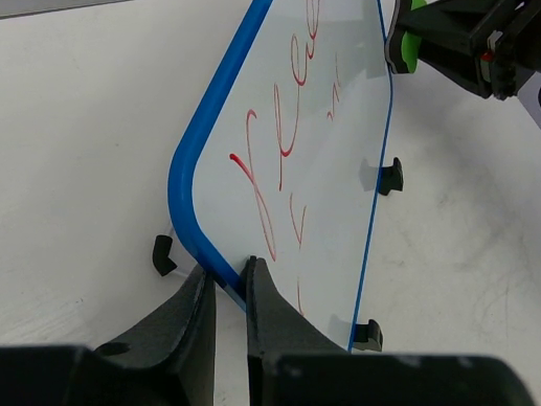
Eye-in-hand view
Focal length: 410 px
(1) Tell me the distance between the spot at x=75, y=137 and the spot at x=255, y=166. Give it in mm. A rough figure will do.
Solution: 157 mm
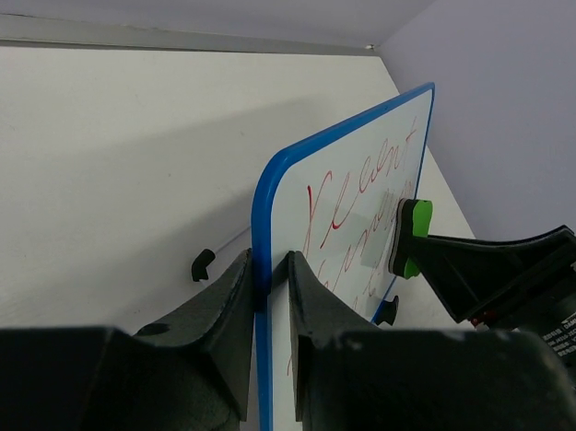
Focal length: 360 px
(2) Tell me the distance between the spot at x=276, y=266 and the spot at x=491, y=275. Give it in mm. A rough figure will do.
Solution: 203 mm
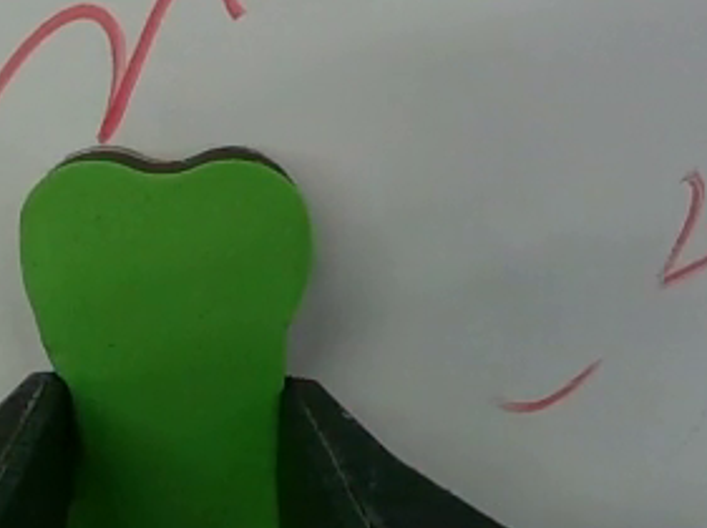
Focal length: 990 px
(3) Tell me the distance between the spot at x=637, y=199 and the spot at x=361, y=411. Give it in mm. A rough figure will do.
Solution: 55 mm
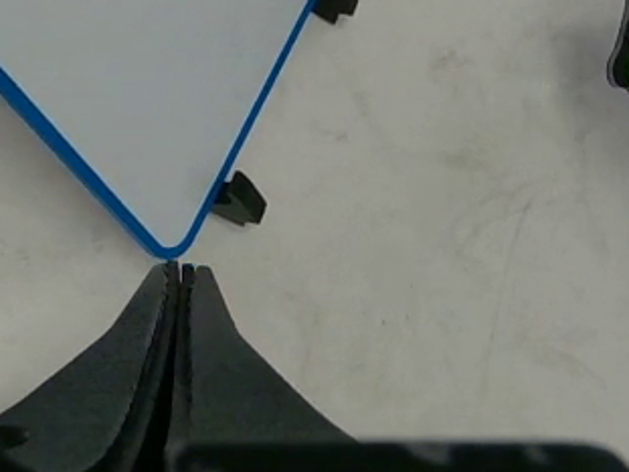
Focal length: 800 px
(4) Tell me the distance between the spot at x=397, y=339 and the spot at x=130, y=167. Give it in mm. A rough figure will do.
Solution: 191 mm
